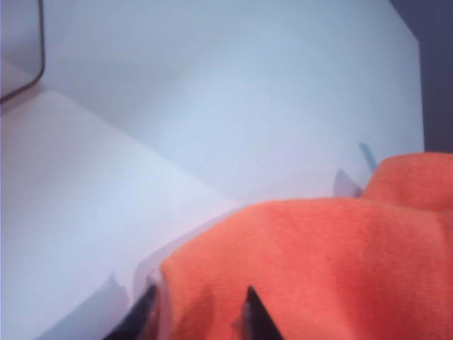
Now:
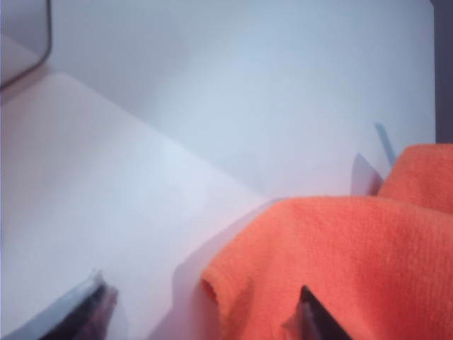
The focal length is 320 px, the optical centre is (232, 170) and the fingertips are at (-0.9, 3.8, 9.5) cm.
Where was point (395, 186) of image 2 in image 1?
[372, 194]
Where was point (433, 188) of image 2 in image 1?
[406, 193]
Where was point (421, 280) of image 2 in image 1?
[392, 272]
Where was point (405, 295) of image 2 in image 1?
[377, 290]
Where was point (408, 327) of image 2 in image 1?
[382, 323]
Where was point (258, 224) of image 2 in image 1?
[227, 224]
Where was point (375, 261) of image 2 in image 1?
[348, 259]
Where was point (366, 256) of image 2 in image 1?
[339, 255]
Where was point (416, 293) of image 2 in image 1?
[388, 286]
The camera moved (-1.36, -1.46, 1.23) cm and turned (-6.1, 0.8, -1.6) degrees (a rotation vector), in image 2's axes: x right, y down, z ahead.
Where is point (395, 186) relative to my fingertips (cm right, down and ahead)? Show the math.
Match in image 1: (372, 194)
Lens distortion: small
Without the rotation = (372, 194) rotated by (6.1, -0.8, 1.6) degrees = (366, 164)
Disparity in x = 366 - 395 = -29 px
Pixels from centre = 366 - 232 = 134 px
Depth = (focal length * move right - pixels from centre * move ahead) / disparity = (320 * (-1.36) - 134 * 1.23) / (-29) = (-435.2 - 164.82) / (-29) = -600.02 / (-29) = 20.7 cm
Right of the camera = (x - centre x) * depth / focal length = (395 - 232) * 20.7 / 320 = 10.5 cm
Down from the camera = (y - centre y) * depth / focal length = (186 - 170) * 20.7 / 320 = 1.0 cm
Offset = (right, down, depth) - fingertips = (10.5, 1.0, 20.7) - (-0.9, 3.8, 9.5) = (11.4, -2.8, 11.2) cm
Between the fingers? no
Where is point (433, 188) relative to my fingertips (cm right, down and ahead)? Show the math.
Match in image 1: (406, 193)
Lens distortion: small
Without the rotation = (406, 193) rotated by (6.1, -0.8, 1.6) degrees = (400, 164)
Disparity in x = 400 - 433 = -33 px
Pixels from centre = 400 - 232 = 168 px
Depth = (focal length * move right - pixels from centre * move ahead) / disparity = (320 * (-1.36) - 168 * 1.23) / (-33) = (-435.2 - 206.64) / (-33) = -641.84 / (-33) = 19.4 cm
Right of the camera ≈ 12.0 cm
Down from the camera ≈ 1.0 cm
Offset = (right, down, depth) - fingertips = (12.0, 1.0, 19.4) - (-0.9, 3.8, 9.5) = (12.9, -2.8, 9.9) cm
Between the fingers? no
